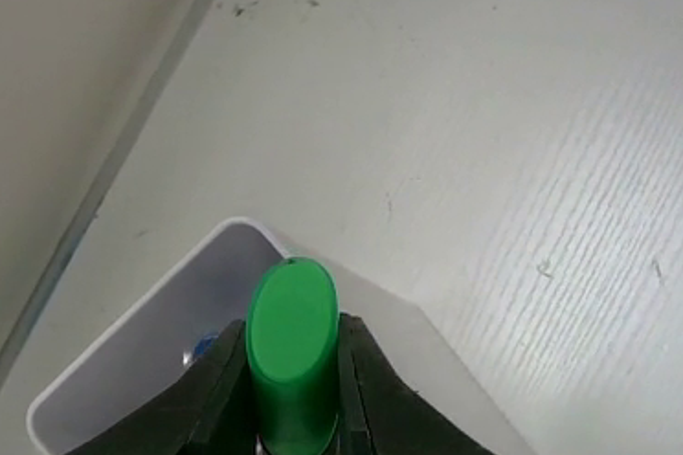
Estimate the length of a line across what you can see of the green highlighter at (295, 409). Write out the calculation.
Real size ≈ 1.1 cm
Edges: (258, 409), (337, 410)
Size in the image = √((337 - 258)² + (410 - 409)²) = 79 px
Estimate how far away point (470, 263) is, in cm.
30.5
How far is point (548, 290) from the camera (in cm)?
28.9
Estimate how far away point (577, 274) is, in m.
0.285
